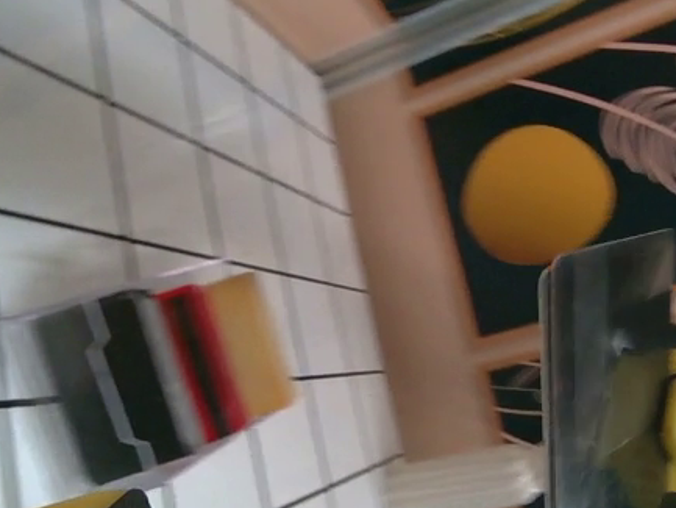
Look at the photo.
[INFO] distant one of the spot at (80, 118), the spot at (50, 329): The spot at (80, 118).
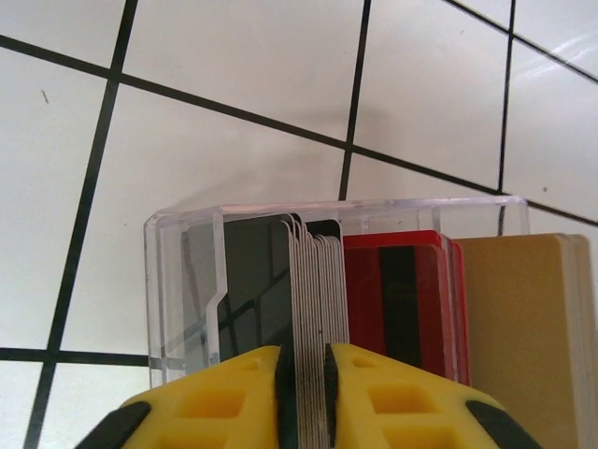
[INFO] distant one of the spot at (257, 117), the spot at (34, 185): The spot at (257, 117).
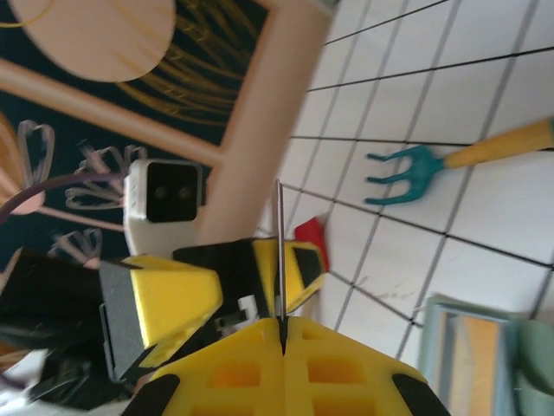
[INFO] distant one of the spot at (15, 165), the spot at (258, 225): The spot at (258, 225).
